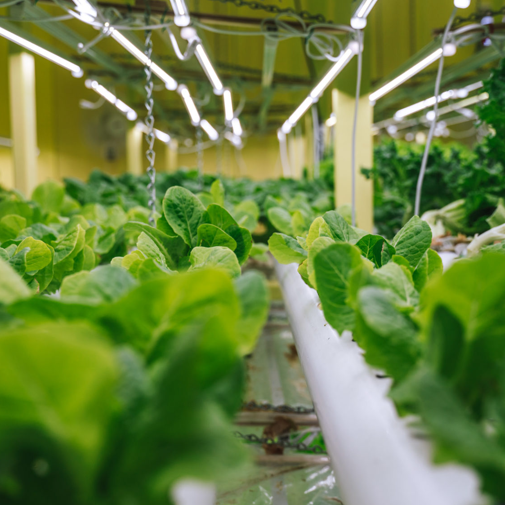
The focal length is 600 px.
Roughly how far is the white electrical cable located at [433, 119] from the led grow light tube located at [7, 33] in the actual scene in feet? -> 4.4 ft
